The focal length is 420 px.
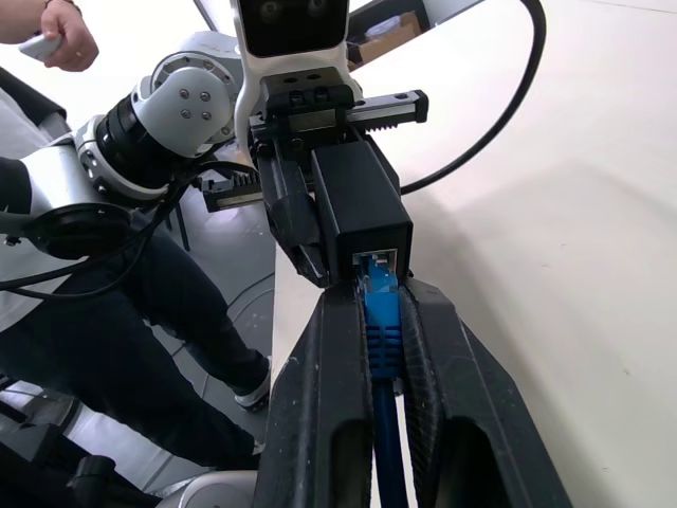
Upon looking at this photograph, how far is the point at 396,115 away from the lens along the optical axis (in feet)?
0.560

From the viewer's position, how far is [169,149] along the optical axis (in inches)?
9.92

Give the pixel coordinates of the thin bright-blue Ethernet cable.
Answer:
[382,318]

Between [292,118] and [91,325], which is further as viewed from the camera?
[91,325]

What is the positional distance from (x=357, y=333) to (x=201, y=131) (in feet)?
0.680

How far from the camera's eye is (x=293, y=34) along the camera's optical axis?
152 mm

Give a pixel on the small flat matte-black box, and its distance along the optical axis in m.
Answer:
(358, 200), 0.104 m

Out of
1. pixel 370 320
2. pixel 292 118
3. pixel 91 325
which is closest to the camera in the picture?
pixel 370 320

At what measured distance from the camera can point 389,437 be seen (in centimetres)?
7.4

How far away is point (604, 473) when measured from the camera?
15.0 cm

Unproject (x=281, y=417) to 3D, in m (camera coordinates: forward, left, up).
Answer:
(0.061, 0.007, -0.024)

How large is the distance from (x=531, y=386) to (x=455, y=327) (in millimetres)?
140

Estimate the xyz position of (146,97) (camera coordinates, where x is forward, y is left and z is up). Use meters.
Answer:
(0.236, 0.106, 0.089)

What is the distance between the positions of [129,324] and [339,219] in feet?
2.171

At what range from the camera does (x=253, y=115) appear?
0.165 meters

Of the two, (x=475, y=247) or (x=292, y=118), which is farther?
(x=475, y=247)

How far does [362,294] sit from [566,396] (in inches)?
5.54

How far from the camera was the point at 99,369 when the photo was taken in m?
0.623

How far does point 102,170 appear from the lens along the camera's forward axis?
0.848ft
